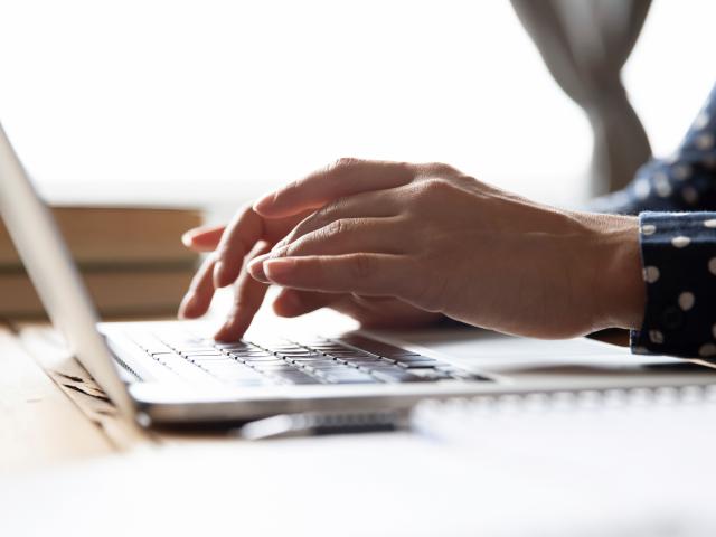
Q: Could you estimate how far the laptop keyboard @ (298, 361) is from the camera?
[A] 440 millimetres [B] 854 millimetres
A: [A] 440 millimetres
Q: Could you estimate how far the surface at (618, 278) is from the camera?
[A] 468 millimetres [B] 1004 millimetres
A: [A] 468 millimetres
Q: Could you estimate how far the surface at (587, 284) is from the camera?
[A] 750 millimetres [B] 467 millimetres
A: [B] 467 millimetres
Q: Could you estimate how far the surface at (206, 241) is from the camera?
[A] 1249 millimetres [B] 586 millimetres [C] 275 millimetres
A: [B] 586 millimetres
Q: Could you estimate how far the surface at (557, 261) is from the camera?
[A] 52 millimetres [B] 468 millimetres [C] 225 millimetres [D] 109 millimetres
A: [B] 468 millimetres
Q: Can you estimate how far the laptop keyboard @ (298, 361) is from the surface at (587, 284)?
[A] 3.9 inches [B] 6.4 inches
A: [A] 3.9 inches
